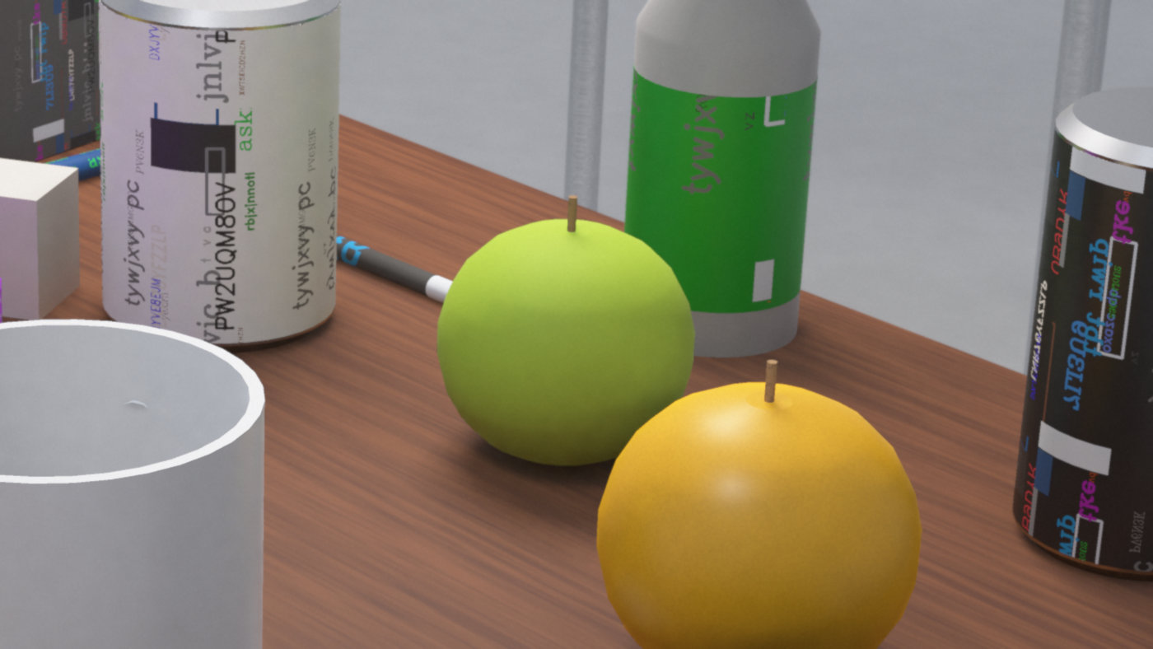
Checking the mug at [132, 525] against the point at [464, 207], the farther from the camera turns out to be the point at [464, 207].
Looking through the camera, the point at [16, 53] is about 41.7 inches away.
The depth of the point at [432, 323] is 37.6 inches.
Measured point to point, the point at [132, 378] and the mug at [132, 525] are 3.0 inches apart.
The depth of the point at [132, 378] is 25.8 inches.
Out of the point at [969, 571] and the point at [739, 273], closest to the camera is the point at [969, 571].
The distance between the lens and the point at [273, 439] is 34.0 inches.
